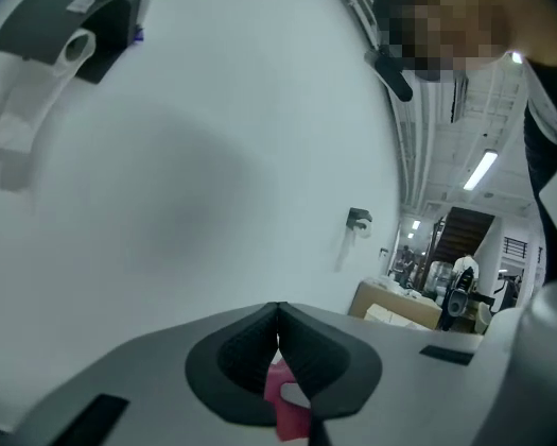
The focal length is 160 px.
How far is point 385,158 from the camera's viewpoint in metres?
1.373

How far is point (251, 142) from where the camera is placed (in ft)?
1.060

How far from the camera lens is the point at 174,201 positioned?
0.238 meters

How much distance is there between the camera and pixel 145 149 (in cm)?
18.7

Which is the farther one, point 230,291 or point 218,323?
point 230,291

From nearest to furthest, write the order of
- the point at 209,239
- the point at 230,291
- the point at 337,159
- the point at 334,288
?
the point at 209,239, the point at 230,291, the point at 337,159, the point at 334,288

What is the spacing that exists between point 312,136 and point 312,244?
0.379m

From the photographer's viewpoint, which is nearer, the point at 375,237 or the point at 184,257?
the point at 184,257

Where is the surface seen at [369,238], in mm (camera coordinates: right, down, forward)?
(817, 138, 1327)

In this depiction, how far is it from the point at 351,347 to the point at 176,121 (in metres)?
0.331

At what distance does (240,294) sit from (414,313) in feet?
5.125

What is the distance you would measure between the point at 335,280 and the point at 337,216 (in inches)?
16.12

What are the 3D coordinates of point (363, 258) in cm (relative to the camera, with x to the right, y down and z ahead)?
(74.7, 31.3, 130.5)

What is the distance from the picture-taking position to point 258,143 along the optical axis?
335mm

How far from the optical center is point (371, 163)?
40.00 inches

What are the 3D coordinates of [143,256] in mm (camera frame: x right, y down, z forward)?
(-221, 55, 214)

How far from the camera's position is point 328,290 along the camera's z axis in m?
0.833

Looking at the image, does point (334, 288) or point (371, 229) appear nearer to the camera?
point (371, 229)

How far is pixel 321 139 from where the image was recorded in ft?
1.677

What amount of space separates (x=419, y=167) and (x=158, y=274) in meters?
3.276

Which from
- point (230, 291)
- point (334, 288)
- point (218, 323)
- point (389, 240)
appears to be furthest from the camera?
point (389, 240)

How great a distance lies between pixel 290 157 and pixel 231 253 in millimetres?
289

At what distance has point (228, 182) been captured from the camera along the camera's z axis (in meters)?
0.305
